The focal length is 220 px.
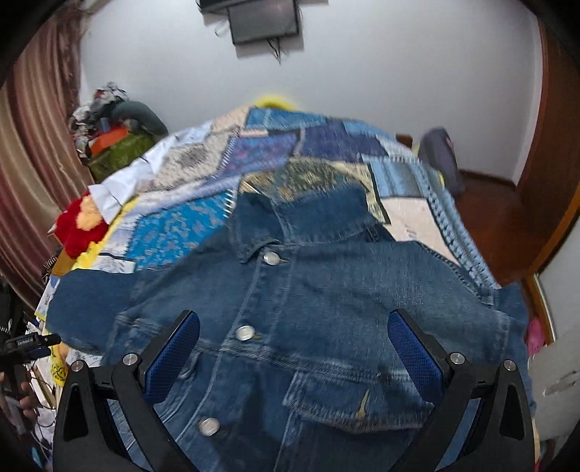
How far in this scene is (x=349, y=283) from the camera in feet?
0.724

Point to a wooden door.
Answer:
(551, 156)

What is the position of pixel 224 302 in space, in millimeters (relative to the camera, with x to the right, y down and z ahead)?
(-81, 68, 245)

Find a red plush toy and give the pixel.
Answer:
[80, 225]

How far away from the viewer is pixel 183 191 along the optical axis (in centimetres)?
46.7

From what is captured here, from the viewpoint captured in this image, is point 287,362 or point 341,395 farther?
point 287,362

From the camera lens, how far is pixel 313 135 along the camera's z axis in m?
0.566

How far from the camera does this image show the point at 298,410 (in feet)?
0.481

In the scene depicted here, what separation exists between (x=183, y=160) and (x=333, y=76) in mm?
1095

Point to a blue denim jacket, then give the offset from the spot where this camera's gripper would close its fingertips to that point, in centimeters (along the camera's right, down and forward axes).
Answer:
(312,312), offset (1.8, 3.1, 8.6)

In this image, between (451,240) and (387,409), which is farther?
(451,240)

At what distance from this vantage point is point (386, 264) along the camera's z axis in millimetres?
215

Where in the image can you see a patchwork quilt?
(268, 153)

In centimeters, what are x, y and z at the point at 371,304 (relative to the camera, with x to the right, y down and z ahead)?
(7.6, 5.7, 20.1)

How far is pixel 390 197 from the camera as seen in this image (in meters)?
0.358

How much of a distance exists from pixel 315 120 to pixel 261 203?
470 millimetres

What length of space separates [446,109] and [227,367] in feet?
5.785

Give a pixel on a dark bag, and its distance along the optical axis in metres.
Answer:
[440,160], 1.119 metres

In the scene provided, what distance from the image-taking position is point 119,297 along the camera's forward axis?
292 millimetres

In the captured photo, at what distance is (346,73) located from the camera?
1049 millimetres

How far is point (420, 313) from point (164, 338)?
19.9 cm

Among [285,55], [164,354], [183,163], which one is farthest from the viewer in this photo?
[285,55]
